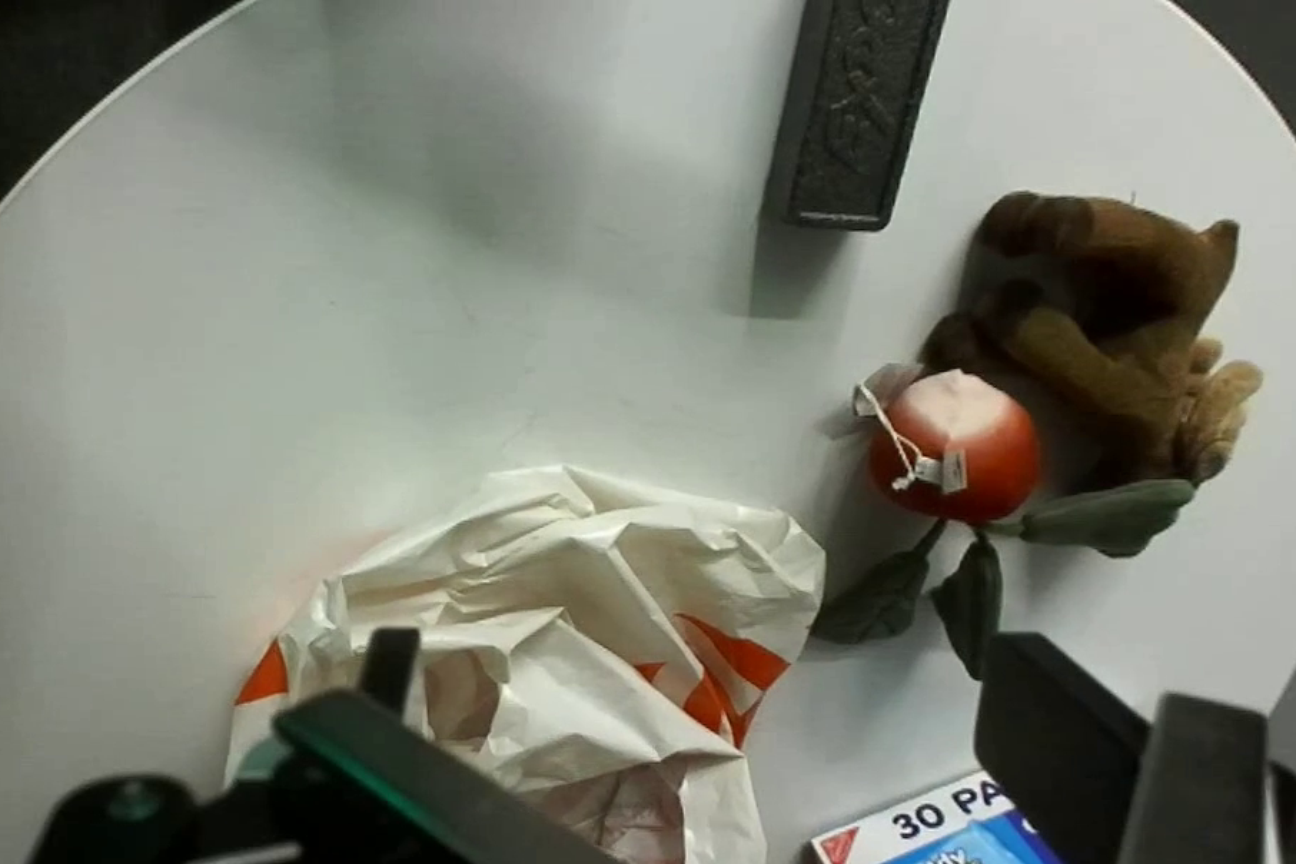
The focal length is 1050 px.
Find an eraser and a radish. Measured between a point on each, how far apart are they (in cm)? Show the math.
Eraser: pixel (860, 122), depth ≈ 46.5 cm
Radish: pixel (982, 455), depth ≈ 50.2 cm
Gap across the image ≈ 16.2 cm
Depth gap = 50.2 - 46.5 = 3.7 cm
Distance = √(gap across the image² + depth gap²) = √(16.2² + 3.7²) = 16.6 cm
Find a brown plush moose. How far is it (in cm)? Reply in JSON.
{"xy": [1139, 308], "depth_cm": 51.7}
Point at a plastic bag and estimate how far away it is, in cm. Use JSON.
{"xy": [588, 565], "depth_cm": 53.6}
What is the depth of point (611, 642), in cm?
58.9
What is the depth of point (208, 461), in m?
0.528
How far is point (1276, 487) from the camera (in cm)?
64.4
